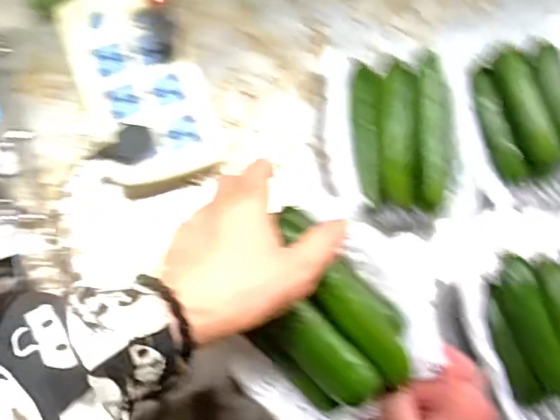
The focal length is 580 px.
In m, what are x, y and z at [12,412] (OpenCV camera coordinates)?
(-0.117, 0.089, 0.244)

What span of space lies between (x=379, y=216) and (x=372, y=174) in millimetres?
38

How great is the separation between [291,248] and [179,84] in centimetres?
23.7

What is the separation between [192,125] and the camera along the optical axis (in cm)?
50.3

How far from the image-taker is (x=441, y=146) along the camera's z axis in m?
0.523

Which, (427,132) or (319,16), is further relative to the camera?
(319,16)

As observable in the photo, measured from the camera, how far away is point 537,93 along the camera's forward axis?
0.542m

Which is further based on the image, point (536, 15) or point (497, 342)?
point (536, 15)

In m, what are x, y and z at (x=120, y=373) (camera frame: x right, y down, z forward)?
(-0.078, 0.080, 0.277)

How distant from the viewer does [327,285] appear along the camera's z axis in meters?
0.368

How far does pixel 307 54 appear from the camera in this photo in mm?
569

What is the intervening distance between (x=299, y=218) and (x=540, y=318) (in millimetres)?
236

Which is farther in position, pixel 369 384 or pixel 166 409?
pixel 166 409

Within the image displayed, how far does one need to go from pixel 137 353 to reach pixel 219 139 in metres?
0.260

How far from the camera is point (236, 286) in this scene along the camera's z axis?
315mm

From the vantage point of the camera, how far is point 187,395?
1.543ft

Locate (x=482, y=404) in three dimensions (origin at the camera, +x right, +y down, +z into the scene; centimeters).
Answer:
(12.2, 11.8, 35.5)

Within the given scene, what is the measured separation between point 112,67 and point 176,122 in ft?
0.245

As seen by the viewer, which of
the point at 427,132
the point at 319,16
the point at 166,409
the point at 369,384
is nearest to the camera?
the point at 369,384

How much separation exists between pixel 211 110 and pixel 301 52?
0.116 m

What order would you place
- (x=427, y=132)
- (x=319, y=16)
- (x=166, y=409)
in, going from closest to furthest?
(x=166, y=409)
(x=427, y=132)
(x=319, y=16)

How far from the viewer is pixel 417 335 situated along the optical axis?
1.825ft

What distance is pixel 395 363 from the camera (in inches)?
14.86
